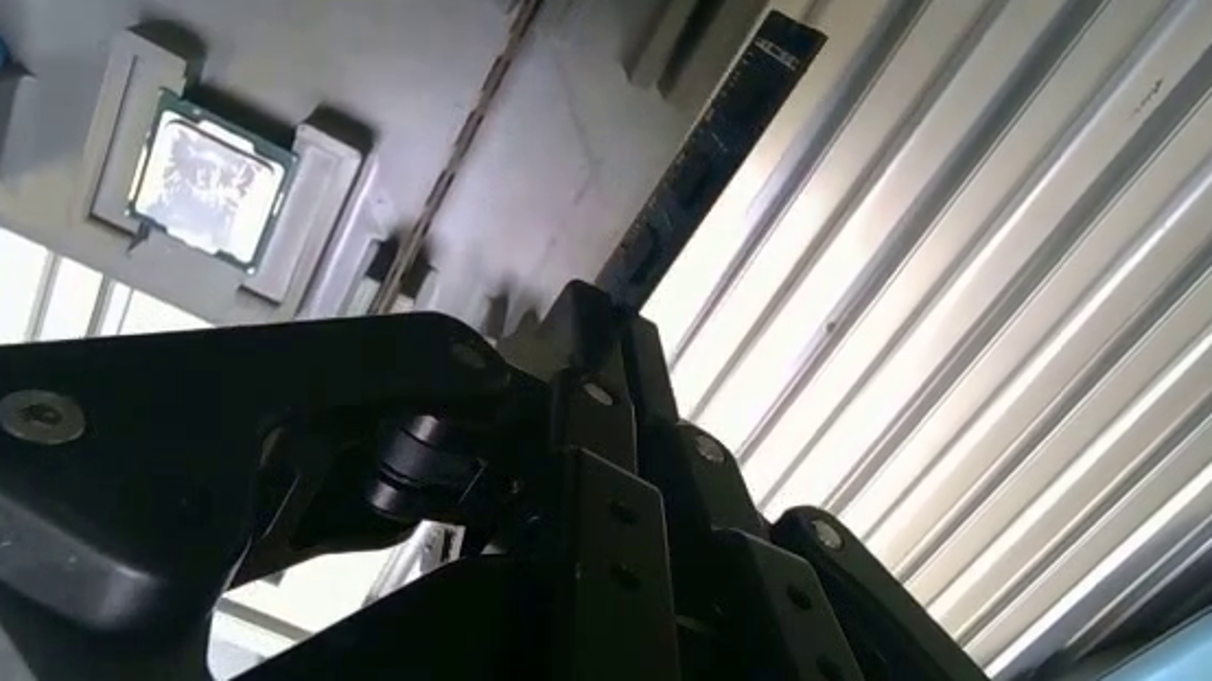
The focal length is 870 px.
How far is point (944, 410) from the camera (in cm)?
27.5
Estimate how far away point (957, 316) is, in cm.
26.0
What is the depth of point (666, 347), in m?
0.265
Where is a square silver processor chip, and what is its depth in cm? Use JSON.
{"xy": [208, 185], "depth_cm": 22.4}
